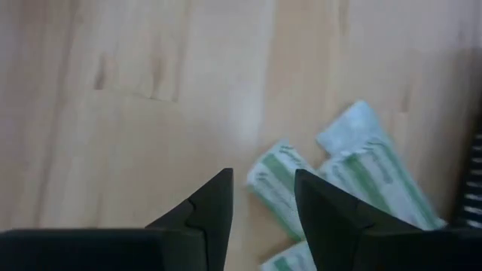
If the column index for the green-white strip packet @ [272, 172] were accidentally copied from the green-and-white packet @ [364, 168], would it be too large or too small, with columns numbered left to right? too large
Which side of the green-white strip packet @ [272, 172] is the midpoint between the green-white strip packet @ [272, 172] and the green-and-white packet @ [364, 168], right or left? right
